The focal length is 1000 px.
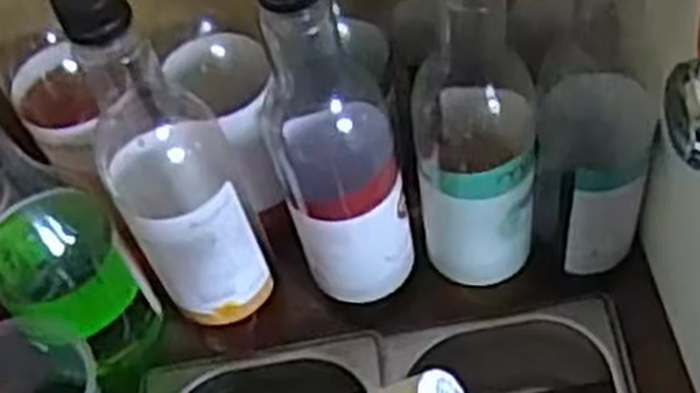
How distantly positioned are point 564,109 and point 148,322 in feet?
1.01

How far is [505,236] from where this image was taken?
1.943ft

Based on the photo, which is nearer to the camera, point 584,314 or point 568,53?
point 568,53

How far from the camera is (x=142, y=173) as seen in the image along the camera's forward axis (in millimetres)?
583

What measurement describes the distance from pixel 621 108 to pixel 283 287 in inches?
10.86

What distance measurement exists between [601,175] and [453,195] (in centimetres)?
8.4

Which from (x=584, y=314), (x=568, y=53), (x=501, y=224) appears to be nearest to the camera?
(x=568, y=53)

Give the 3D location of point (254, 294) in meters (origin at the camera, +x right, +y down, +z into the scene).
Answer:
(-0.058, 0.060, 0.624)

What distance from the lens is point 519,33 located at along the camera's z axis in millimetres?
549

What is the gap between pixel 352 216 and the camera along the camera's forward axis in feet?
1.88

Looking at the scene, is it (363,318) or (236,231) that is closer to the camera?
(236,231)

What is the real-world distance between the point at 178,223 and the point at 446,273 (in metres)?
0.18

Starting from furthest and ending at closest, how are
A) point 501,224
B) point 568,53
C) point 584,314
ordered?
point 584,314 > point 501,224 > point 568,53

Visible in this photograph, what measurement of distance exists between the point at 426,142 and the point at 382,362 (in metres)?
0.17

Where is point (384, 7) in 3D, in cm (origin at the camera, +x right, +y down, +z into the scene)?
(2.1, -11.3, 59.7)

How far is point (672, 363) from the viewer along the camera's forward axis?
23.57 inches

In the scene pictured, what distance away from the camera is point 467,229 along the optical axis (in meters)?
0.59

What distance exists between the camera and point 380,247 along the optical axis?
598 millimetres

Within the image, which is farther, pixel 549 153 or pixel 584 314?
pixel 584 314

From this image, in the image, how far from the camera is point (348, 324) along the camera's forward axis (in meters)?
0.67

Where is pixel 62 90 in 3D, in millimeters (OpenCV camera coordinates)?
(-163, -60, 593)

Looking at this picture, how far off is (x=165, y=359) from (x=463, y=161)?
260 millimetres

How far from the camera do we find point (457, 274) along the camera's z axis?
2.076 ft
